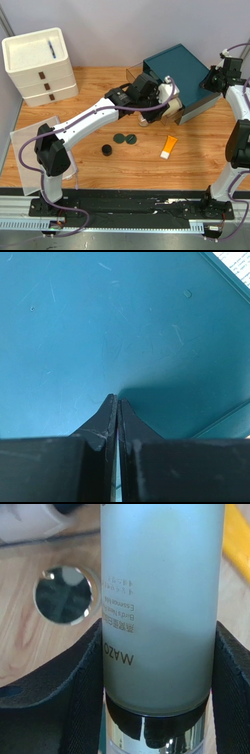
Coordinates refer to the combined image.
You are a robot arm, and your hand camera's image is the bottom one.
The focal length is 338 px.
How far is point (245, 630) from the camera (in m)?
0.342
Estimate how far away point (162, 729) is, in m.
0.114
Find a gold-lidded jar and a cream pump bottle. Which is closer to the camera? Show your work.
Gold-lidded jar: at (65, 594), depth ≈ 30.4 cm
Cream pump bottle: at (160, 553), depth ≈ 9.9 cm
Comparison: 9.9 < 30.4
Closer: cream pump bottle
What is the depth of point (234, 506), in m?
0.325
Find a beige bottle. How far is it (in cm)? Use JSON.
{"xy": [28, 514], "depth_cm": 21.8}
